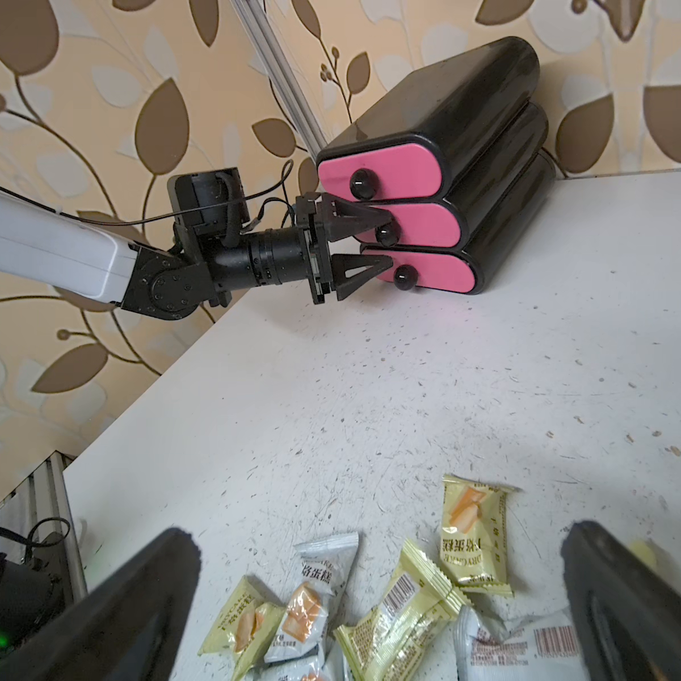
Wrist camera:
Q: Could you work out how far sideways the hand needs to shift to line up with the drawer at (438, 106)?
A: That's 6.2 cm to the right.
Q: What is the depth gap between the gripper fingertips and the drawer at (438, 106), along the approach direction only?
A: About 35.6 cm.
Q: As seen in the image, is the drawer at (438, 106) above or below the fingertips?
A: In the image, the drawer at (438, 106) is above the fingertips.
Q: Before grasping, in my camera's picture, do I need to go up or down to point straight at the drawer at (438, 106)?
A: In the picture, up.
